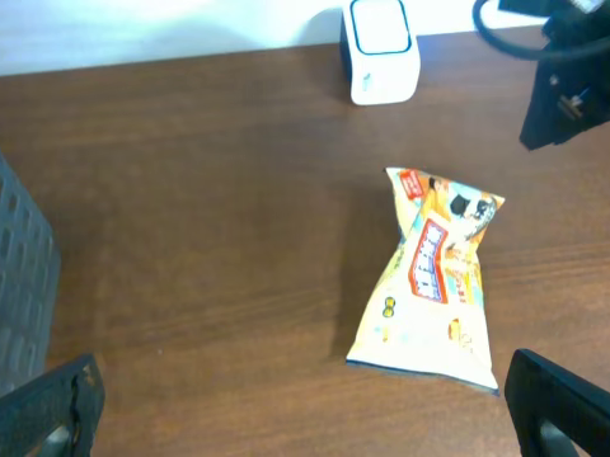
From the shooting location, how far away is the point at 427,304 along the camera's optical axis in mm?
382

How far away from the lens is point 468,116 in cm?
56.4

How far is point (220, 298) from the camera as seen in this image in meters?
0.423

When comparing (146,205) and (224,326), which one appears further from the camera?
(146,205)

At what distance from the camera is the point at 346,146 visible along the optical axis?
52.9cm

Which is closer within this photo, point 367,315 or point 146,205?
point 367,315

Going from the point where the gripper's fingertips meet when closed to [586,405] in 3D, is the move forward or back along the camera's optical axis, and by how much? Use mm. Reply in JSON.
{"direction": "back", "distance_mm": 25}

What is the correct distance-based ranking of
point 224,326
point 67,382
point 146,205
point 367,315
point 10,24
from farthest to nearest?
1. point 10,24
2. point 146,205
3. point 224,326
4. point 367,315
5. point 67,382

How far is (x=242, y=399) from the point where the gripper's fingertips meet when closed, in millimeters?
311

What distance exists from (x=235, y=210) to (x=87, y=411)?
1.293ft

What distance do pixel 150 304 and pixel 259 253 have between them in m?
0.123

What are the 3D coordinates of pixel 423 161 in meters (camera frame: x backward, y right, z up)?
(-0.521, 0.150, 0.084)

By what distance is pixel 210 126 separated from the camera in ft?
1.771

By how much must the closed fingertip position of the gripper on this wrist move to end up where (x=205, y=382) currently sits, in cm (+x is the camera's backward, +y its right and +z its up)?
(-28.6, -9.2, -10.9)

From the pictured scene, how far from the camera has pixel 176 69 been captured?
591mm

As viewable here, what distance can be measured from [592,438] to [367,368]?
0.339m

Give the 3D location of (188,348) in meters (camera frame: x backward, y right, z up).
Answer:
(-0.397, -0.112, -0.116)

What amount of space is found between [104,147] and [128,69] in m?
0.146

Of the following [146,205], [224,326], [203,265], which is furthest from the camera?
[146,205]

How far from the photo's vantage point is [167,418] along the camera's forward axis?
36.6 cm

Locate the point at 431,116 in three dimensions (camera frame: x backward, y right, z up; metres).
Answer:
(-0.562, 0.173, 0.154)

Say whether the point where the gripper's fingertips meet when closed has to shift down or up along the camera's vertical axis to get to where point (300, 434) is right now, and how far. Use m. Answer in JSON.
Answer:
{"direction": "down", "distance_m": 0.149}

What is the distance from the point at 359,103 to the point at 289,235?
0.736 ft

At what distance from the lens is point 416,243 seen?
0.407 m

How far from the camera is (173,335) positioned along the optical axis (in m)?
0.402

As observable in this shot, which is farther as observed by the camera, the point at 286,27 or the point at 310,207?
the point at 286,27

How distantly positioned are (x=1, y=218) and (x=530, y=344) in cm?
48.2
